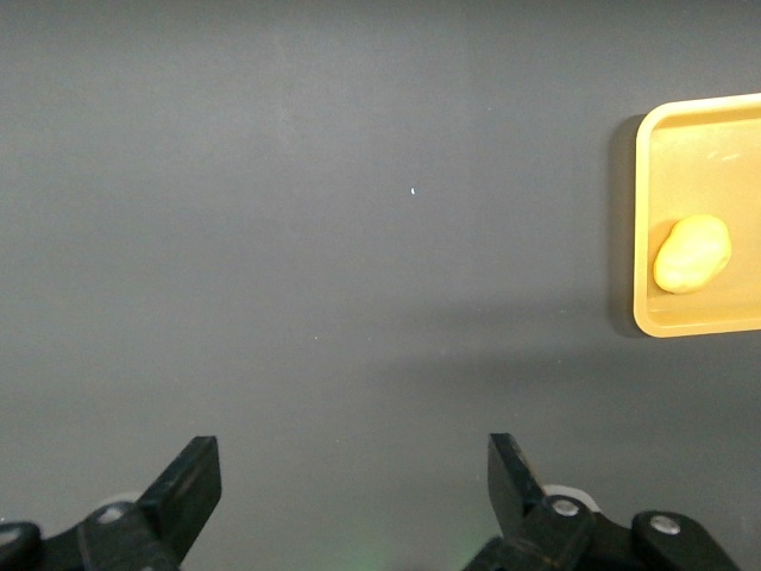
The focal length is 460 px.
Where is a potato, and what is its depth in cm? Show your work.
Position in the image: (692, 252)
Edges: (670, 293), (716, 218)
Size in pixels = sqrt((716 - 670)^2 + (293 - 218)^2) = 88 px
Actual size ≈ 9.4 cm
Depth = focal length * actual size / size in pixels = 460 * 9.4 / 88 = 49.1 cm
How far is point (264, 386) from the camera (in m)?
0.595
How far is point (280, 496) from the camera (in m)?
0.628
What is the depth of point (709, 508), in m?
0.616
